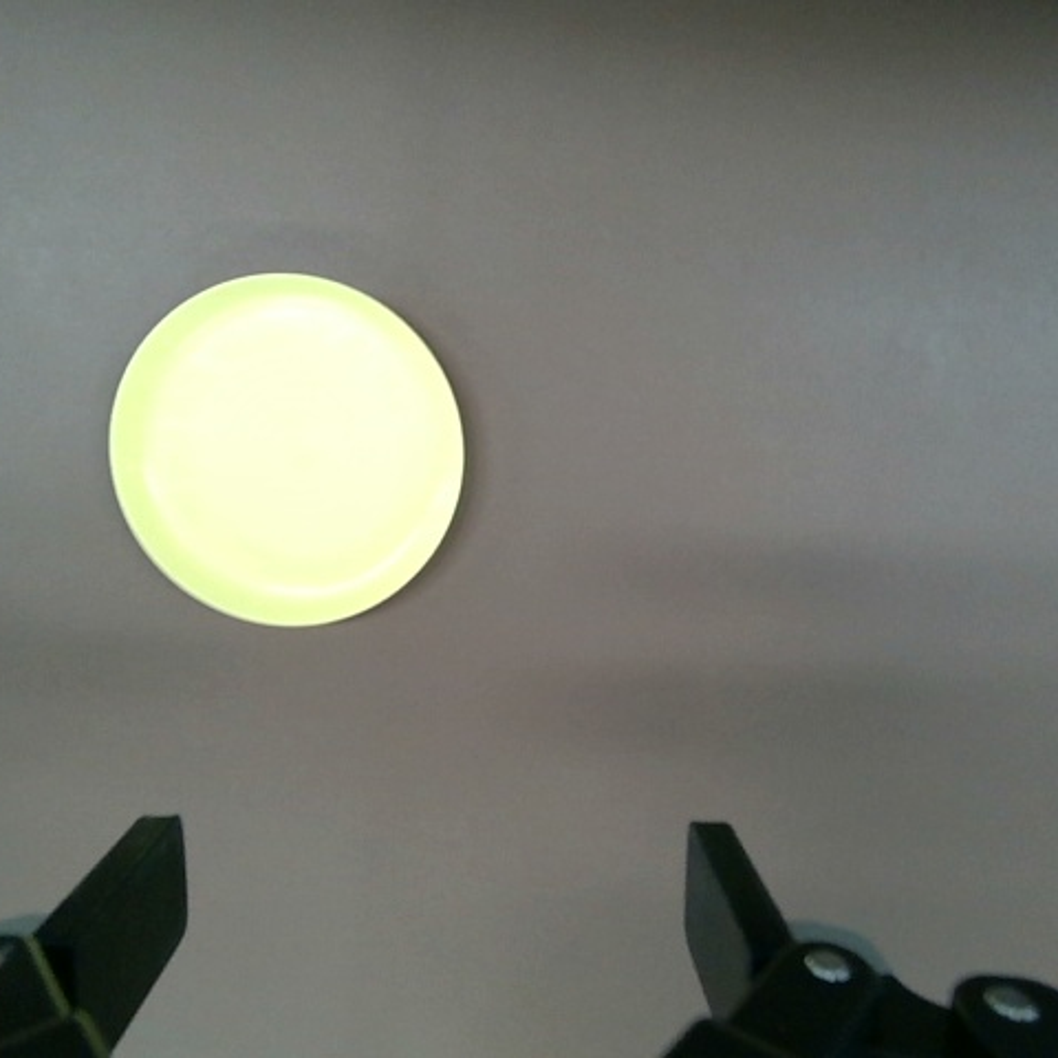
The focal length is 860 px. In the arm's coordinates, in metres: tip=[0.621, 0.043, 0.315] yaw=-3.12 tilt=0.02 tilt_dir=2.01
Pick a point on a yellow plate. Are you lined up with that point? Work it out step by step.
Yellow plate: pixel (287, 424)
Going straight down, the gripper lands at: (471, 563)
Error right in the picture: about -0.097 m
Error up in the picture: about 0.078 m
Picture right, in the arm's axes = (cos(yaw), sin(yaw)) = (cos(-3.12), sin(-3.12)) = (-1.000, -0.022)
Picture up, in the arm's axes = (-sin(yaw), cos(yaw)) = (0.022, -1.000)
Move = error right * picture right + error up * picture up = -0.097 * (-1.000, -0.022) + 0.078 * (0.022, -1.000) = (0.099, -0.076) m
Target = tip + move = (0.621, 0.043) + (0.099, -0.076) = (0.720, -0.033) m
Length of the move = sqrt(0.099^2 + (-0.076)^2) = 0.125 m
Lined up (within 0.02 m)? 0.125 >= 0.02, so no
